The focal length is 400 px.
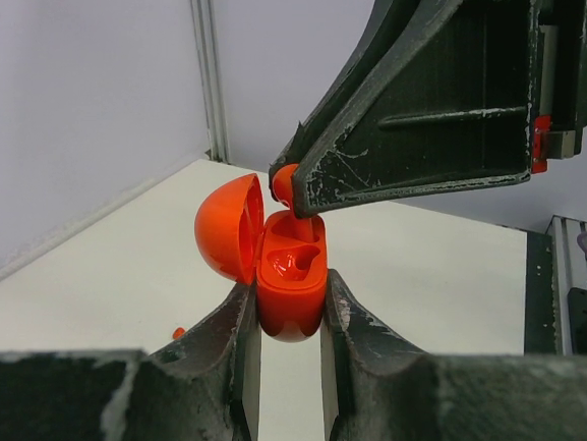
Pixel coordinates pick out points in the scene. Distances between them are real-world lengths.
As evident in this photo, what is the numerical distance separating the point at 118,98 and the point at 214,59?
24.7 cm

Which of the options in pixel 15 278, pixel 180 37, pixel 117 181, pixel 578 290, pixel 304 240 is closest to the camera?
pixel 304 240

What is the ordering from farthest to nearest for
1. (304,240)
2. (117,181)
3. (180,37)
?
(180,37), (117,181), (304,240)

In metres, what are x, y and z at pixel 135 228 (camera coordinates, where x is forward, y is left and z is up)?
(0.698, 0.277, -0.014)

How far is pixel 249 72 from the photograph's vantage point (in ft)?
2.786

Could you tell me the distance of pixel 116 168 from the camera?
741 mm

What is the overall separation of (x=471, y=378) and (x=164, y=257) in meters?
0.638

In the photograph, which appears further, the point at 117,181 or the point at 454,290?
the point at 117,181

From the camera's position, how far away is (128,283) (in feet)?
1.901

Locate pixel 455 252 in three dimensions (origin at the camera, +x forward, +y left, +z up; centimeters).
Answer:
(63.3, -26.0, -5.1)

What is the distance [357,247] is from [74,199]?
1.590ft

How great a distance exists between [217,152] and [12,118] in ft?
1.548

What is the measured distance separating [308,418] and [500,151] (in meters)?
0.358

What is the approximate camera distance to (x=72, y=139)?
0.646m

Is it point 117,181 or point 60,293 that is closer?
point 60,293

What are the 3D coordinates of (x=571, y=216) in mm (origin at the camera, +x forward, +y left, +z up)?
(701, -500, 7)

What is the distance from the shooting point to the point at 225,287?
569mm

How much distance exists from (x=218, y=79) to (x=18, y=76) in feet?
1.361

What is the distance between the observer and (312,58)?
2.529 ft

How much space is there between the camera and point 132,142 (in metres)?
0.761

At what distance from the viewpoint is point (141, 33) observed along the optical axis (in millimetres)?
719

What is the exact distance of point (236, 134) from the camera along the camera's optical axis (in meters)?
0.949

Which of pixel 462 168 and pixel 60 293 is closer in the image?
pixel 462 168
